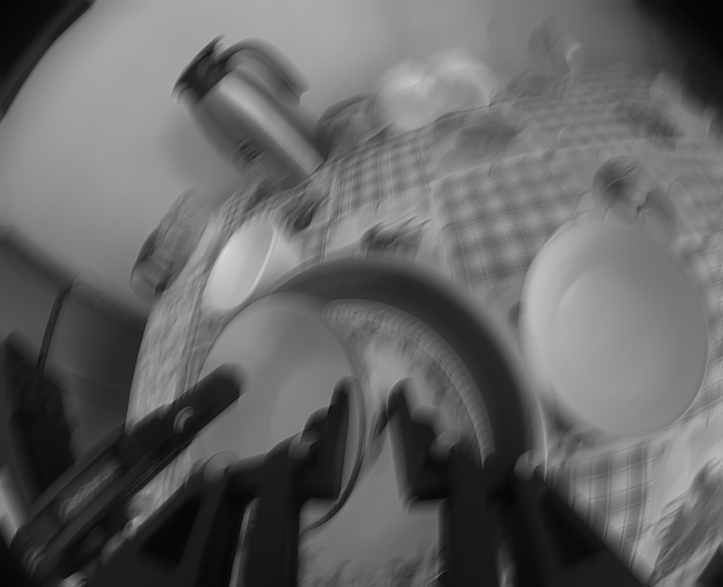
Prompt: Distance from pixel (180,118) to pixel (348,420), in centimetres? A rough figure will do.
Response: Around 66 centimetres.

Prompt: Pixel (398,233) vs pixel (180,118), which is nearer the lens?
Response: Pixel (398,233).

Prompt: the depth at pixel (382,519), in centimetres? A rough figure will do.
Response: Around 13 centimetres.

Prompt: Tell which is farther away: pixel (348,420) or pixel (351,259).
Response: Pixel (351,259).

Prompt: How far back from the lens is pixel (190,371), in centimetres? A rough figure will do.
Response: Around 35 centimetres.

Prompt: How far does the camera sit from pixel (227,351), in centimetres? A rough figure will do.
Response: Around 14 centimetres.

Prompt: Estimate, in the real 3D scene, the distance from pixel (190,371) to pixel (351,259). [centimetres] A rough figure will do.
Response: Around 33 centimetres.

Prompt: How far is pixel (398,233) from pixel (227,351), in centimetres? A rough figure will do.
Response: Around 18 centimetres.

